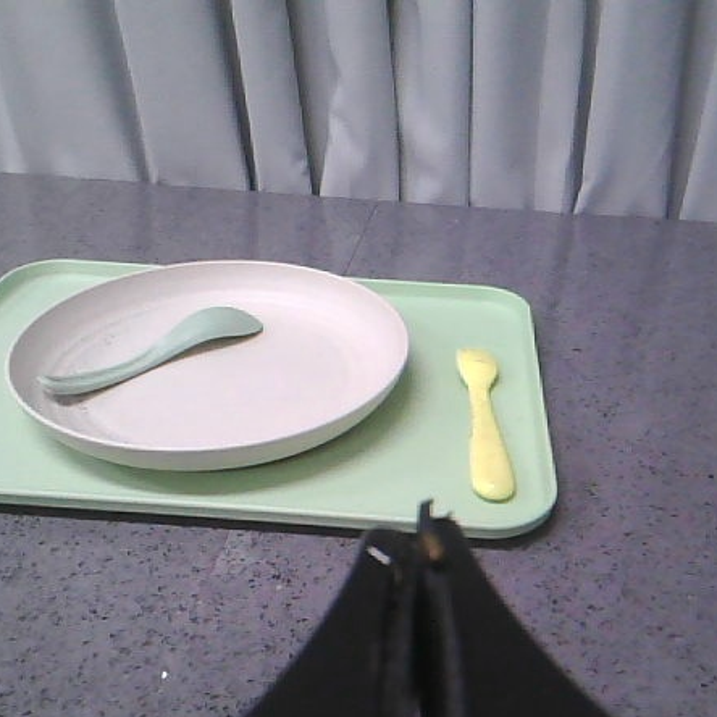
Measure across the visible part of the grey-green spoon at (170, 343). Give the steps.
Actual size ~ 13.7 cm
Edges: (45, 389), (250, 314)
Apparent size = sqrt((250 - 45)**2 + (389 - 314)**2) = 218 px
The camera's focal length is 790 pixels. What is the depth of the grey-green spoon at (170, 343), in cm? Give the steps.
Depth = focal length * actual size / apparent size = 790 * 13.7 / 218 = 49.6 cm
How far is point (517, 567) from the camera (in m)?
0.360
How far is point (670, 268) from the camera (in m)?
0.675
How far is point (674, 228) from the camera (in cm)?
76.0
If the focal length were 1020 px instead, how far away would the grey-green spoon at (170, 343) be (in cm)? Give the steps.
Depth = focal length * actual size / apparent size = 1020 * 13.7 / 218 = 64.1 cm
